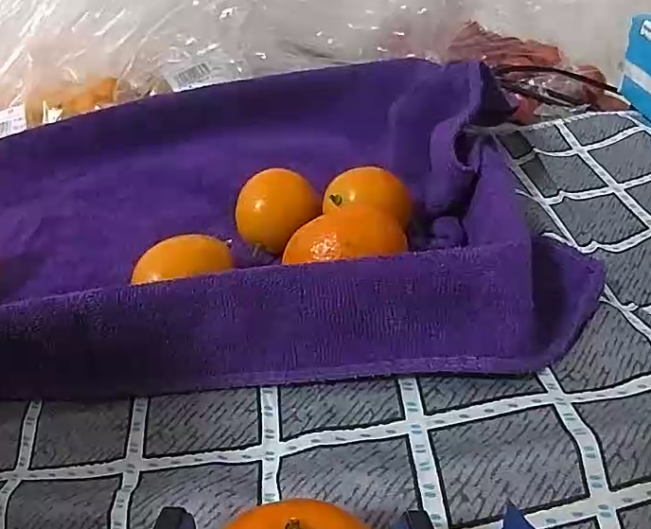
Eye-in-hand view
Next: pixel [28, 176] or pixel [411, 481], which is closer to the camera?
Answer: pixel [411, 481]
Next: pixel [512, 111] or pixel [446, 120], which is closer to the camera?
Answer: pixel [446, 120]
Next: pixel [227, 34] or pixel [194, 305], which is closer to the camera?
Answer: pixel [194, 305]
Measure the straight-line distance from pixel [227, 34] to pixel [28, 176].
Answer: ~6.0 in
